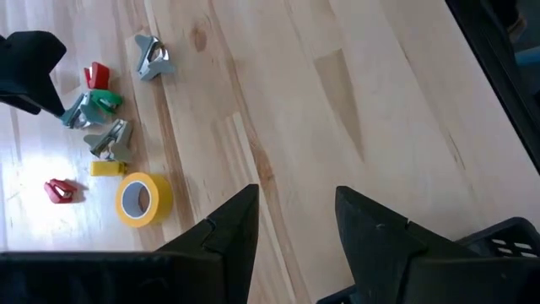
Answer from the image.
Please verify whether the lens is less than 50 centimeters from the spot at (x=373, y=133). Write 1 for yes and 0 for no.
1

Please determine how far apart the spot at (x=527, y=177) and the spot at (x=298, y=166) are. Use a full sentence.
Measured point to point, the spot at (x=527, y=177) and the spot at (x=298, y=166) are 19 centimeters apart.

From this vantage point, how far off is the spot at (x=349, y=219)? Use a full sentence.
The distance from the camera to the spot at (x=349, y=219) is 9 centimeters.

Would the spot at (x=524, y=19) be more than 42 centimeters from the camera in this shot? Write 1 for yes and 0 for no.
1

From where this photo was taken, how far away is the spot at (x=281, y=87)? Use a full sentence.
The estimated depth of the spot at (x=281, y=87) from the camera is 30 centimeters.

